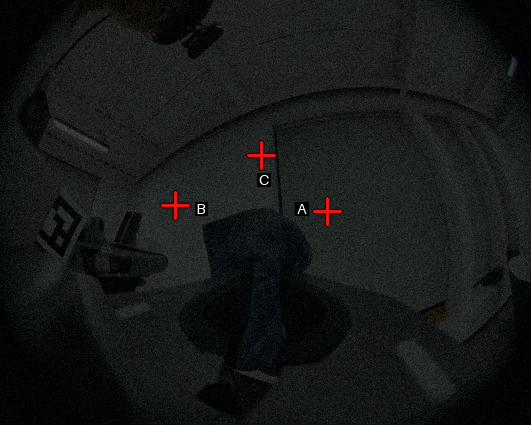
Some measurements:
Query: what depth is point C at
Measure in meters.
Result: 1.035
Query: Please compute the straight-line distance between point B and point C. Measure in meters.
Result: 1.168
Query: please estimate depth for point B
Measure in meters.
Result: 1.305
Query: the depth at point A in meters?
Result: 0.895
